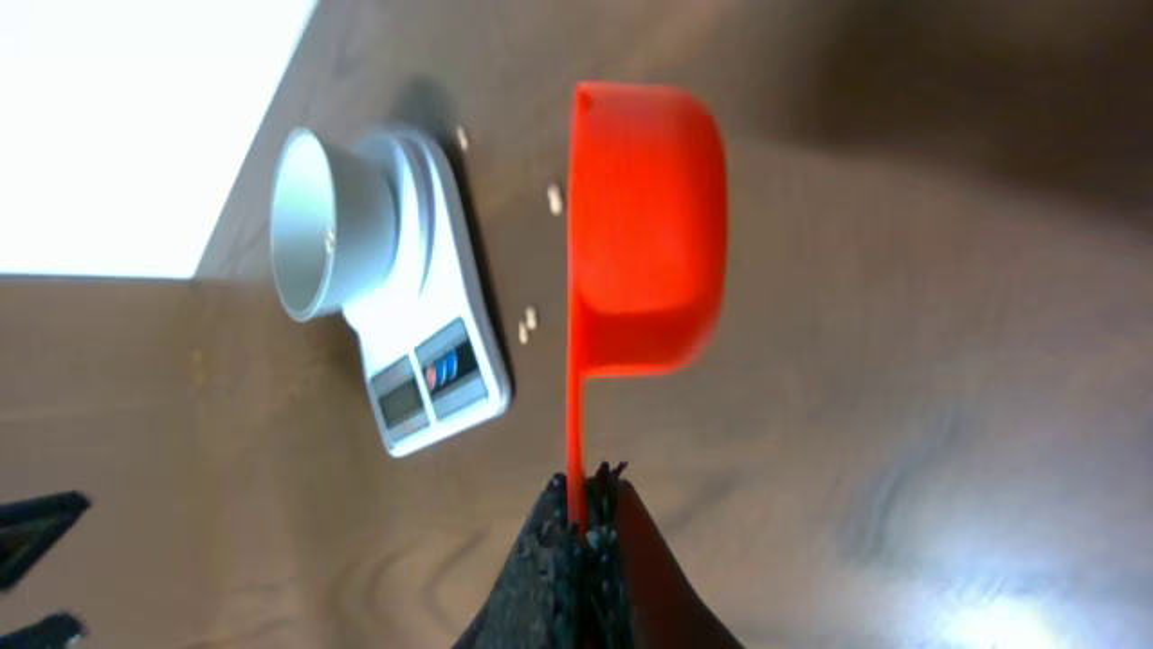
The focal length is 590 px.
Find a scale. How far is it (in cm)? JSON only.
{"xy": [438, 386], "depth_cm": 38.1}
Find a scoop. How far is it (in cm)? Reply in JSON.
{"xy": [645, 155], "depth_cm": 10.0}
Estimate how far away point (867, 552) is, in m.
0.205
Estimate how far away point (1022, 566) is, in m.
0.173
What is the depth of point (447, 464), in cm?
40.8
